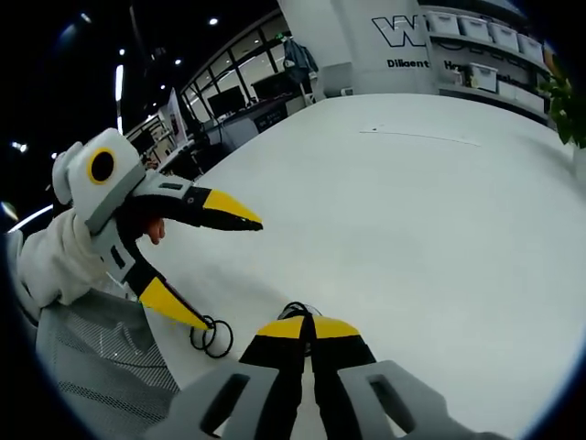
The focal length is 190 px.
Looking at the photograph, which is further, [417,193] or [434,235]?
[417,193]

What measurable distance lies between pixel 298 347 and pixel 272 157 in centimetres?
45.1

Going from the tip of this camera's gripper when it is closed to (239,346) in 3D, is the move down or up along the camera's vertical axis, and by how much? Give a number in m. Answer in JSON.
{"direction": "down", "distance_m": 0.055}

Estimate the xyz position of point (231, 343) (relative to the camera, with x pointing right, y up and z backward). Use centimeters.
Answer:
(-7.1, -11.6, -15.6)

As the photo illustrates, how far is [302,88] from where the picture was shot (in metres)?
2.024

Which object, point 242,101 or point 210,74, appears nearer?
point 242,101

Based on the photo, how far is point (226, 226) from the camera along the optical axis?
0.459 feet

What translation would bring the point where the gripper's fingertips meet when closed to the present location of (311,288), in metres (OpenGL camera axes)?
(0.004, 0.001, -0.053)

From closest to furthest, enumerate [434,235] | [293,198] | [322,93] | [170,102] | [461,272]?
[461,272]
[434,235]
[293,198]
[170,102]
[322,93]

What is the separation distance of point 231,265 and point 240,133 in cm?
218.6

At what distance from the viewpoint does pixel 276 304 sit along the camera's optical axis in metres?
0.176

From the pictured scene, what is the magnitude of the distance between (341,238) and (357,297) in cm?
7.2

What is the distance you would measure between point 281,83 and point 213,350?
2.786 metres

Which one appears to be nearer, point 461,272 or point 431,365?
point 431,365

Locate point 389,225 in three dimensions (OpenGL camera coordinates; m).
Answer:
(0.096, -0.001, -0.200)

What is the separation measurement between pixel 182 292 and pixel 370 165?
0.351 meters

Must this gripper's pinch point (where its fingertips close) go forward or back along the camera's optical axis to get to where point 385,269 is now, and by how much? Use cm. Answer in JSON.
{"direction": "forward", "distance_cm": 4.1}

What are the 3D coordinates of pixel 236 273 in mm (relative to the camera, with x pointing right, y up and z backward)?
(-81, -59, -221)

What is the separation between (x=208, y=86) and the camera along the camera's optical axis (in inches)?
140.30

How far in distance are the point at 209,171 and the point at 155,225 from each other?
0.495 m

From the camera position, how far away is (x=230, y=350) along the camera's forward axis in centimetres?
15.0

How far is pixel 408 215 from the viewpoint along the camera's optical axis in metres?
0.200

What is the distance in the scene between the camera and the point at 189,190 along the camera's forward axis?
0.444ft

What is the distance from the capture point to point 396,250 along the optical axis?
17.6cm

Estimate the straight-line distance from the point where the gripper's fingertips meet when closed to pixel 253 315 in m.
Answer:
0.078

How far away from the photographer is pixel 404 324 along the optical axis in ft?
0.408

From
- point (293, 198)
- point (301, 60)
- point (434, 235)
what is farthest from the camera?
point (301, 60)
